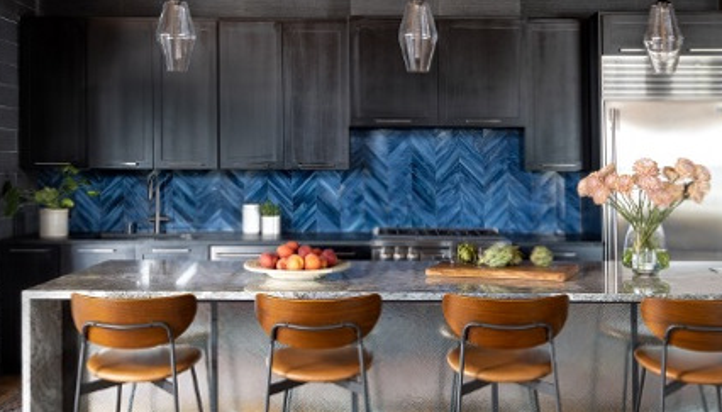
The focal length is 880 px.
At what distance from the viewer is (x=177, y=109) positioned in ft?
20.6

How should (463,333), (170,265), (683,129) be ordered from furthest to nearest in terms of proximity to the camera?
(683,129), (170,265), (463,333)

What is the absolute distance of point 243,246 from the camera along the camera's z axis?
19.7 feet

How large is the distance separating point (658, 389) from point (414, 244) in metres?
2.39

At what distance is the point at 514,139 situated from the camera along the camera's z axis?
6.57 meters

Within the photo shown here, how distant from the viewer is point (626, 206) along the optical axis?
4.25 m

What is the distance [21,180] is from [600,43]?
166 inches

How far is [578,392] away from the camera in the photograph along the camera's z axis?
375 cm

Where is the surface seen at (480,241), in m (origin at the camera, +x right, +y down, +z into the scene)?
(0.80, 0.24, 5.91)

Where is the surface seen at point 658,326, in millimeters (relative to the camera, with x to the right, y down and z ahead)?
(1086, 439, 3195)

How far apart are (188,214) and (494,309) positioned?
3915mm

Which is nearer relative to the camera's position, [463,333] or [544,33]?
[463,333]

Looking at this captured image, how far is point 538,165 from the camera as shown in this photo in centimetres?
618

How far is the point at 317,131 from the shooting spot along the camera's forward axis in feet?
20.5

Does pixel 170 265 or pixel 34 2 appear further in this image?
pixel 34 2

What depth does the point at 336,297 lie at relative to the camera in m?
3.38

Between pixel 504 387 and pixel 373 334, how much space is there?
0.61 m

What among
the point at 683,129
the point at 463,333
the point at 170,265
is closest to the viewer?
the point at 463,333

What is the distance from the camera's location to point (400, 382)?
3771 millimetres

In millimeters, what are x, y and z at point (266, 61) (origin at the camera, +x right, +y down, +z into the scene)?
(-660, -1012, 6256)

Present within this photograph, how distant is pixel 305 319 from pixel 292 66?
11.1 ft

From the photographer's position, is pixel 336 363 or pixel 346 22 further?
pixel 346 22

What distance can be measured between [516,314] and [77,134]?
13.6ft
